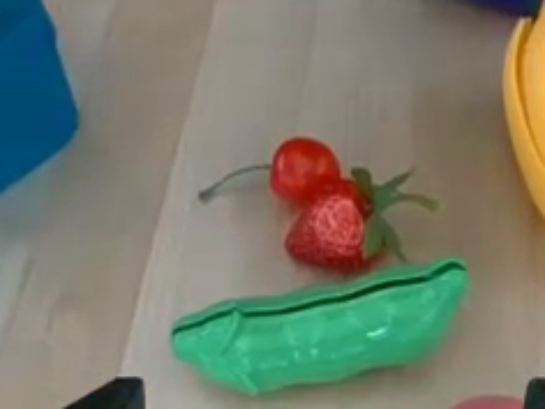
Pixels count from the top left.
With the gripper camera view in mind, would the green pea pod be wider than 2 inches? Format: JSON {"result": false}
Imagine sliding the green pea pod near column 322, row 333 to where the small strawberry near column 342, row 234 is: how far left/right, up/down and forward/back does it go, by the camera's axes? [inches] Count left and up and forward as positive. Format: JSON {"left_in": -0.3, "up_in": 1.2, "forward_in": 0.7}
